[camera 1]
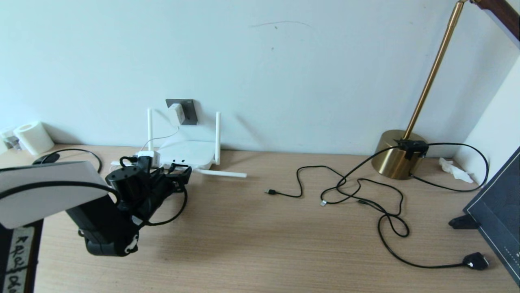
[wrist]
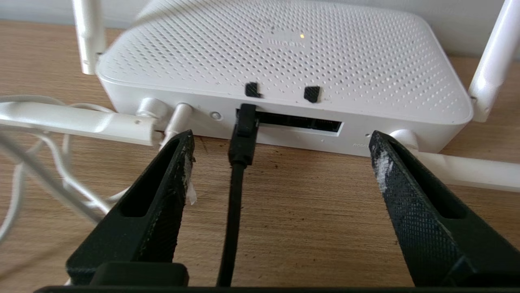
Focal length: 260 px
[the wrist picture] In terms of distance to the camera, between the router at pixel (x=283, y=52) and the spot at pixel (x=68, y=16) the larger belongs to the spot at pixel (x=68, y=16).
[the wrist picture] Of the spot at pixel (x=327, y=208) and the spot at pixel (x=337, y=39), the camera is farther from the spot at pixel (x=337, y=39).
